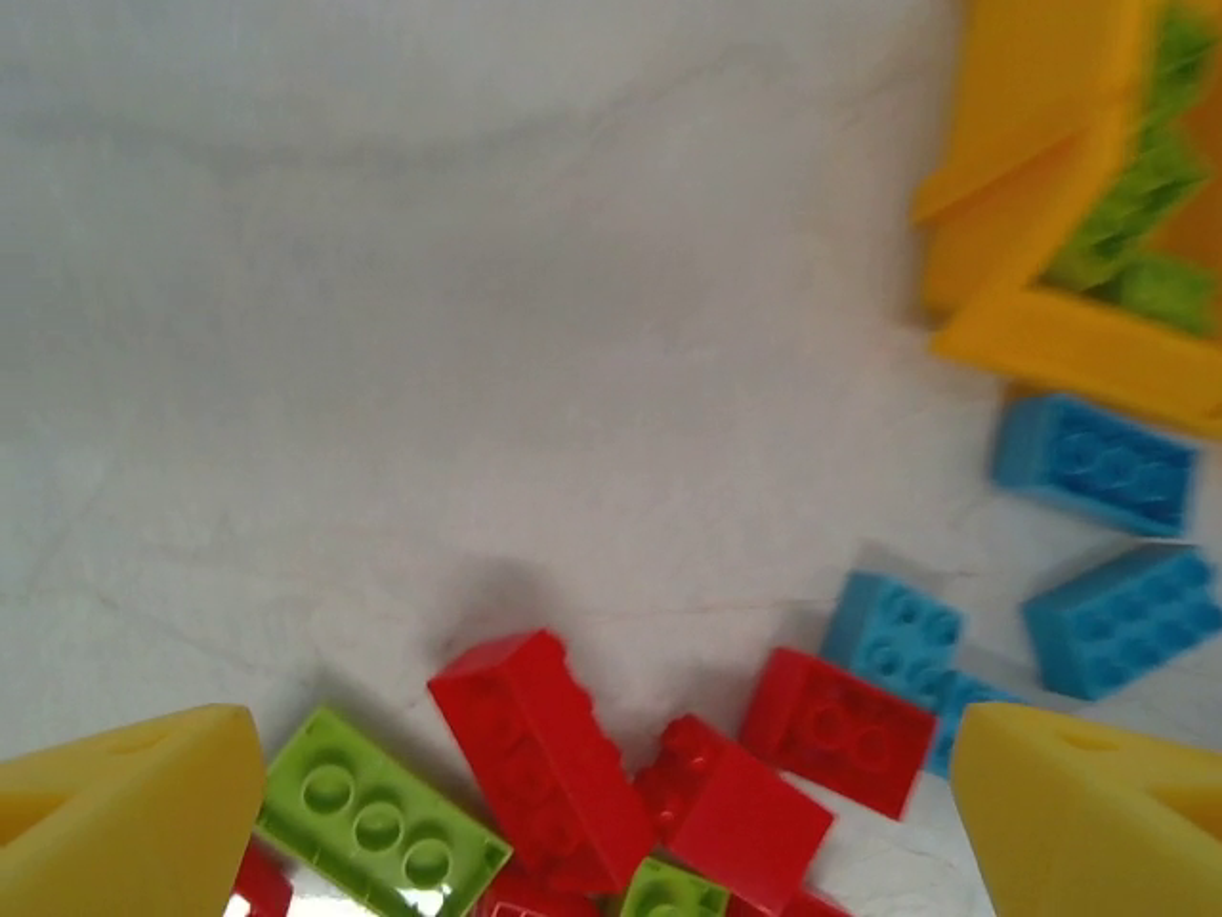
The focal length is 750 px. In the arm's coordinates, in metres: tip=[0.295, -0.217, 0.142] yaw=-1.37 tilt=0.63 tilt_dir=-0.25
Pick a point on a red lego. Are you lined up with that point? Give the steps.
Red lego: at (821, 725)
Going straight down, the gripper lands at: (477, 635)
Offset right in the picture ≈ 0.095 m
Offset up in the picture ≈ -0.029 m
Picture right, in the arm's axes = (cos(yaw), sin(yaw)) = (cos(-1.37), sin(-1.37)) = (0.199, -0.980)
Picture up, in the arm's axes = (-sin(yaw), cos(yaw)) = (0.980, 0.199)
Move = offset right × picture right + offset up × picture up = 0.095 × (0.199, -0.980) + (-0.029) × (0.980, 0.199) = (-0.010, -0.099) m
New position = tip + move = (0.295, -0.217) + (-0.010, -0.099) = (0.285, -0.316) m
Length of the move = √((-0.010)² + (-0.099)²) = 0.100 m
Lined up (within 0.02 m)? 0.100 ≥ 0.02, so no
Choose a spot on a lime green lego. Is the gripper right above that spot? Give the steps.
Lime green lego: at (346, 810)
Going straight down, the gripper lands at: (477, 635)
Offset right in the picture ≈ -0.033 m
Offset up in the picture ≈ -0.042 m
Picture right, in the arm's axes = (cos(yaw), sin(yaw)) = (cos(-1.37), sin(-1.37)) = (0.199, -0.980)
Picture up, in the arm's axes = (-sin(yaw), cos(yaw)) = (0.980, 0.199)
Move = offset right × picture right + offset up × picture up = -0.033 × (0.199, -0.980) + (-0.042) × (0.980, 0.199) = (-0.048, 0.024) m
New position = tip + move = (0.295, -0.217) + (-0.048, 0.024) = (0.247, -0.193) m
Length of the move = √((-0.048)² + 0.024²) = 0.054 m
Lined up (within 0.02 m)? 0.054 ≥ 0.02, so no
